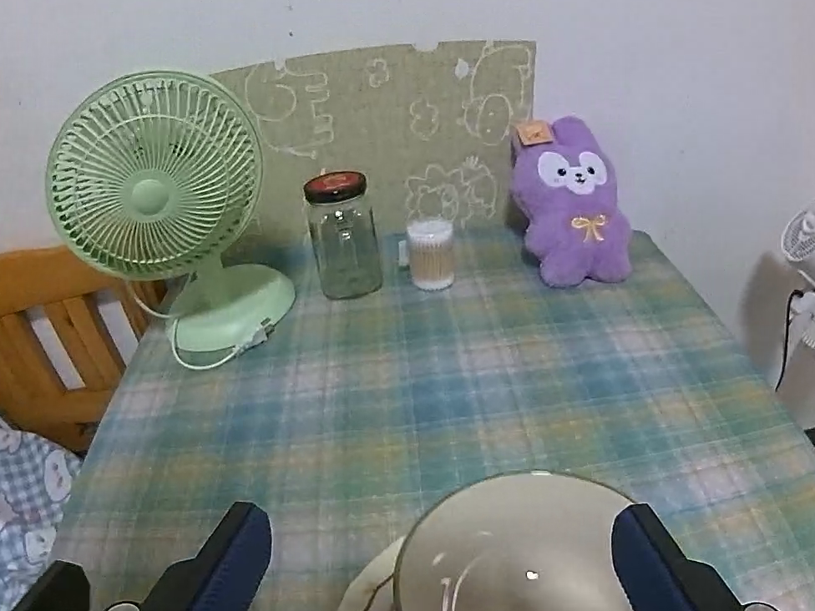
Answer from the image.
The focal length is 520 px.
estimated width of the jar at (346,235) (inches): 3
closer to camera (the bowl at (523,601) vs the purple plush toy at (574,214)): bowl
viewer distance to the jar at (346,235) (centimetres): 54
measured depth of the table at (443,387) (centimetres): 48
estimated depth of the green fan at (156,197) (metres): 0.38
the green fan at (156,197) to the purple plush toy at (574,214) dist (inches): 18
